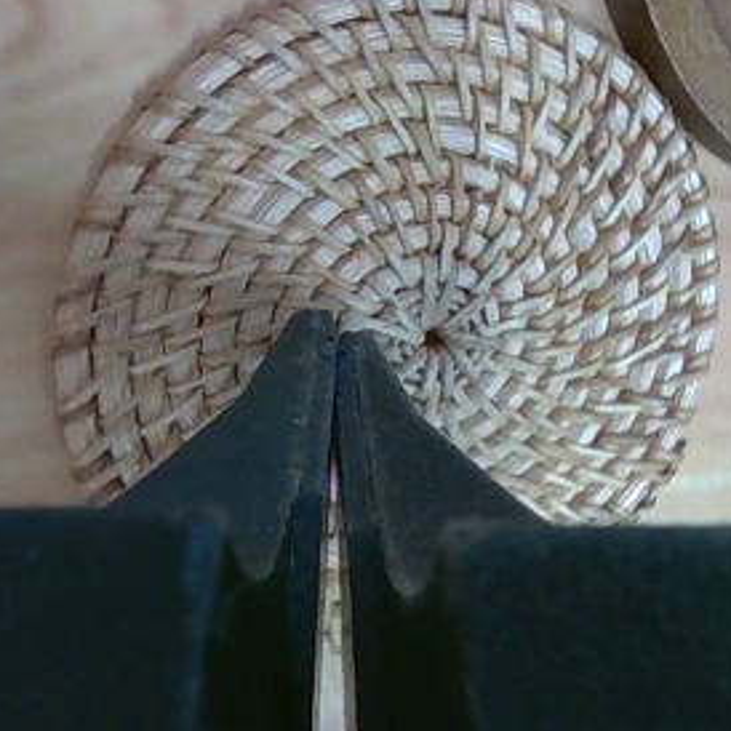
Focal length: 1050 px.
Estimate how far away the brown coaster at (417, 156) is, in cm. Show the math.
Actual size ≈ 10.0 cm
Opposite edges: (79, 227), (716, 259)
Size in the image = √((716 - 79)² + (259 - 227)²) = 638 px
Depth = focal length × actual size / size in the image = 1050 × 10.0 / 638 = 16.5 cm
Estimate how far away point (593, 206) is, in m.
0.16
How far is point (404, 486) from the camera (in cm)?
8.5
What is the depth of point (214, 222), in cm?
14.5
